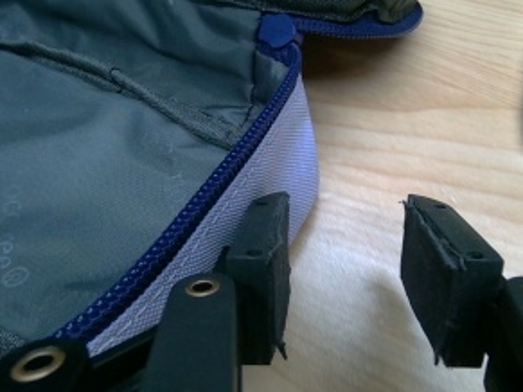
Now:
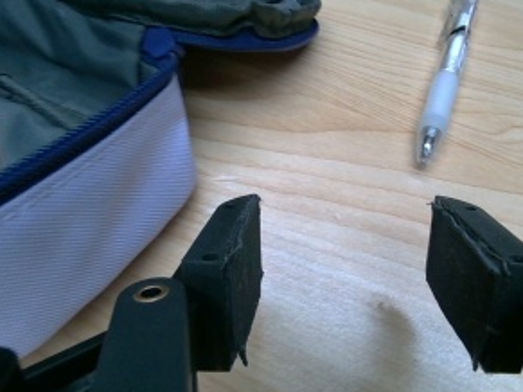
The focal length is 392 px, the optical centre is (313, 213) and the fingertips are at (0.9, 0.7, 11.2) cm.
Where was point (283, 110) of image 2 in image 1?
[380, 88]
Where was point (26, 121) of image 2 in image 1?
[143, 119]
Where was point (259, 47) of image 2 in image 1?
[377, 33]
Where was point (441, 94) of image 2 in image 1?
out of view
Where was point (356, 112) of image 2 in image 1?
[456, 88]
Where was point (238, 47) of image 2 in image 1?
[358, 33]
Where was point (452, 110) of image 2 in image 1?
out of view
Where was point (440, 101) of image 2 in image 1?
out of view
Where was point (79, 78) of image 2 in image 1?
[187, 68]
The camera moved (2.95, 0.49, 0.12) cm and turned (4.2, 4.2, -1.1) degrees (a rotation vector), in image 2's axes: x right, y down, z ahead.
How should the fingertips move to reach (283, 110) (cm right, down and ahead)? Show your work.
In image 1: (380, 88)
Lens distortion: small
Without the rotation = (380, 88) rotated by (-4.2, -4.2, 1.1) degrees = (352, 121)
Shift in x = 352 - 283 = 69 px
Pixels from centre = 352 - 313 = 39 px
Depth = (focal length * move right - pixels from centre * move ahead) / shift = (392 * 2.95 - 39 * 0.12) / 69 = (1156.4 - 4.68) / 69 = 1151.72 / 69 = 16.7 cm
Right of the camera = (x - centre x) * depth / focal length = (283 - 313) * 16.7 / 392 = -1.3 cm
Down from the camera = (y - centre y) * depth / focal length = (110 - 213) * 16.7 / 392 = -4.4 cm
Offset = (right, down, depth) - fingertips = (-1.3, -4.4, 16.7) - (0.9, 0.7, 11.2) = (-2.2, -5.1, 5.5) cm
Between the fingers? no
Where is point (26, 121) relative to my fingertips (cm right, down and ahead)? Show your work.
In image 1: (143, 119)
Lens distortion: small
Without the rotation = (143, 119) rotated by (-4.2, -4.2, 1.1) degrees = (112, 143)
Shift in x = 112 - 26 = 86 px
Pixels from centre = 112 - 313 = -201 px
Depth = (focal length * move right - pixels from centre * move ahead) / shift = (392 * 2.95 - (-201) * 0.12) / 86 = (1156.4 - (-24.12)) / 86 = 1180.52 / 86 = 13.7 cm
Right of the camera ~ -10.2 cm
Down from the camera ~ -3.3 cm
Offset = (right, down, depth) - fingertips = (-10.2, -3.3, 13.7) - (0.9, 0.7, 11.2) = (-11.1, -4.0, 2.5) cm
Between the fingers? no
